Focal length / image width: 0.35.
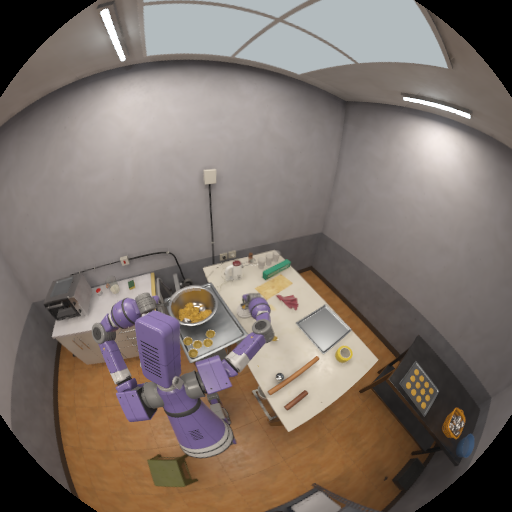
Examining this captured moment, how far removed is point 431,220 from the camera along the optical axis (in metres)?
1.091

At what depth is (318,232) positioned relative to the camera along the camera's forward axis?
249.9 cm

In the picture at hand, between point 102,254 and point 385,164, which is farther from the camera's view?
point 385,164

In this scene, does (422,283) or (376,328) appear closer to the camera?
(422,283)

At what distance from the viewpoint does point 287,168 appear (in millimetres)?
1688

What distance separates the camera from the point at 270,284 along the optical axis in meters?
1.565

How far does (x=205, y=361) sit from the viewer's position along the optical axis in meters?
0.598

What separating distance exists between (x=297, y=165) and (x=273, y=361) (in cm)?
179.6

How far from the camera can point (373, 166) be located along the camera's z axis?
150.7cm

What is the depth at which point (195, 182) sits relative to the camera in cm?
137.2

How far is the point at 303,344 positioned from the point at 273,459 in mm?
1169

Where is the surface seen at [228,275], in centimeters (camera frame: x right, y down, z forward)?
(-23.4, 16.6, 152.5)

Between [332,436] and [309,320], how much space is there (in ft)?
4.117

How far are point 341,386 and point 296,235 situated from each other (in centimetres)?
182.9

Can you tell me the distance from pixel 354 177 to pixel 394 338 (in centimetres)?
203.0

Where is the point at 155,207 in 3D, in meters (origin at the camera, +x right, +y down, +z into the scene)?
(-0.839, -0.405, 1.318)

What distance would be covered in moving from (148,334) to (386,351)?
2549 mm

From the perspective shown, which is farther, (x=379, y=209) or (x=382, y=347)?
(x=382, y=347)

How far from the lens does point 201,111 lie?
103.9 centimetres

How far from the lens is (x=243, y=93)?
106.7 centimetres

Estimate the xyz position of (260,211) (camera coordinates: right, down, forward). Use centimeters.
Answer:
(4.7, -46.3, 184.7)

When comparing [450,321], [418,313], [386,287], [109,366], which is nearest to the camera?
[109,366]

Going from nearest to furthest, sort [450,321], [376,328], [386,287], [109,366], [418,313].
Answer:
[109,366] → [450,321] → [418,313] → [386,287] → [376,328]
